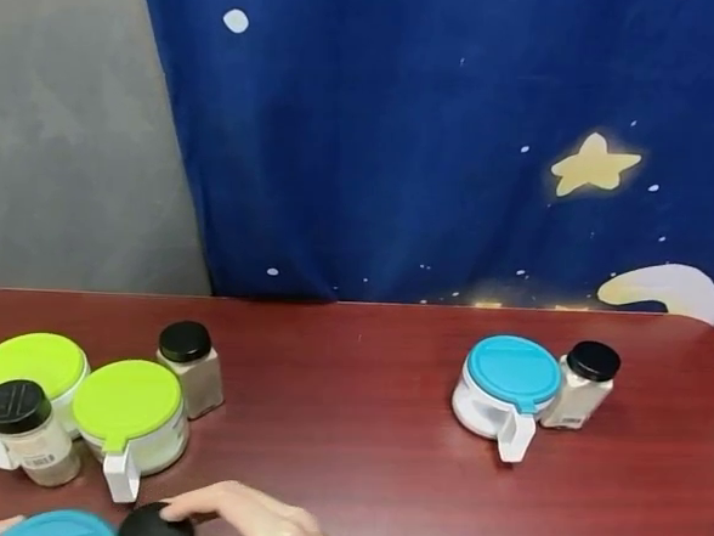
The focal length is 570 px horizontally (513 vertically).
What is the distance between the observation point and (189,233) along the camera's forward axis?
22.97 inches

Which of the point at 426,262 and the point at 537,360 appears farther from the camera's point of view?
the point at 426,262

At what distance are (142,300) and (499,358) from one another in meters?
0.403

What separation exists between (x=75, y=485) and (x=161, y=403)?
0.122m

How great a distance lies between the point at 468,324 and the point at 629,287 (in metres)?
0.198

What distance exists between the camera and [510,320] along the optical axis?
677 mm

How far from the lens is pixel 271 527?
11.36 inches

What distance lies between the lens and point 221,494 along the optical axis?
0.302m

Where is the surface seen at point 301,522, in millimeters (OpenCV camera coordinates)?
(-31, 156, 301)

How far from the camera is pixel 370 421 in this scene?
54.6 centimetres

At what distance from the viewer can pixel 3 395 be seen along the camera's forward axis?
1.316 feet

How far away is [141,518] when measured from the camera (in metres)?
0.317

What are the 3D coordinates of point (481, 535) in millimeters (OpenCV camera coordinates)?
(104, 247, 456)

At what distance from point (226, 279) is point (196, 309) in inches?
2.18

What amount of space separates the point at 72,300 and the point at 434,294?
0.418 m

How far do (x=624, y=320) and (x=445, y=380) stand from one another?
10.28 inches

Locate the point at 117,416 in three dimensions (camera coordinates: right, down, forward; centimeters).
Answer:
(-18.7, 12.9, 43.1)

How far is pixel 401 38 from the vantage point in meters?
0.459

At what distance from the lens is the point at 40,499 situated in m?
0.449
